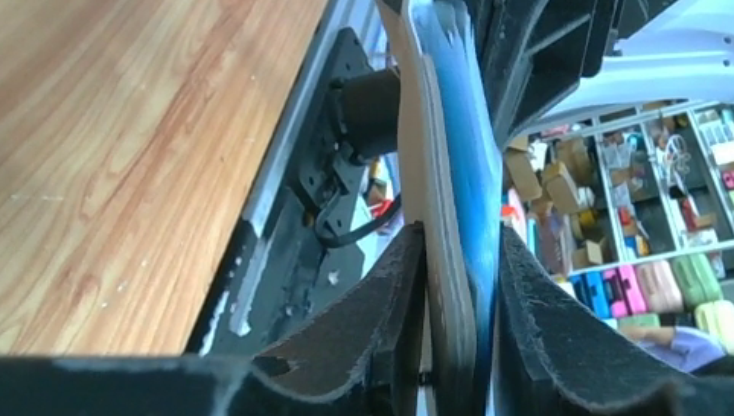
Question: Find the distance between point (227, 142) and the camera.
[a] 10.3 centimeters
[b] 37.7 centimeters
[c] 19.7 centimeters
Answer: b

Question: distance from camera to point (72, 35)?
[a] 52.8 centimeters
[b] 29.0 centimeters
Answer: b

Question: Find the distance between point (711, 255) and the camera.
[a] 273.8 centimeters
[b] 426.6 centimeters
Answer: b

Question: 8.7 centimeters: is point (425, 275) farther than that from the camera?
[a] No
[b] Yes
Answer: b

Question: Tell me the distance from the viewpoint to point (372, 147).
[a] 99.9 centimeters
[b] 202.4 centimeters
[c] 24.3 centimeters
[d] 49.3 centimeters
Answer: d

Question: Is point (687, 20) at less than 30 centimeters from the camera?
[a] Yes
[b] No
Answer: b

